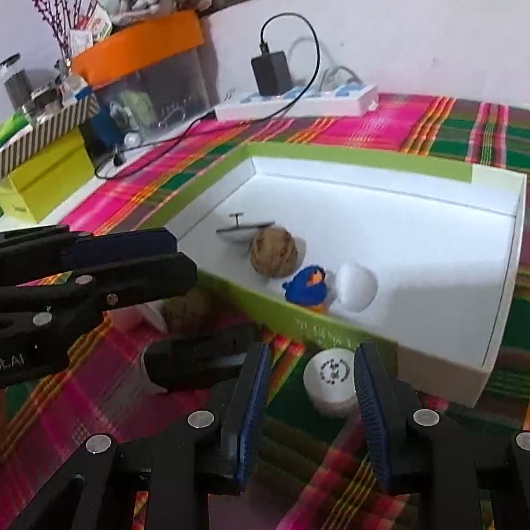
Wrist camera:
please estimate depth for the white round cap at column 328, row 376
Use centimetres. 13.9
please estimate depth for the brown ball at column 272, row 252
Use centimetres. 20.0
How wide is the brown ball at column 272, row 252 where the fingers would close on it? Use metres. 0.029
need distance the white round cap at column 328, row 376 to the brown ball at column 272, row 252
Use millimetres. 86
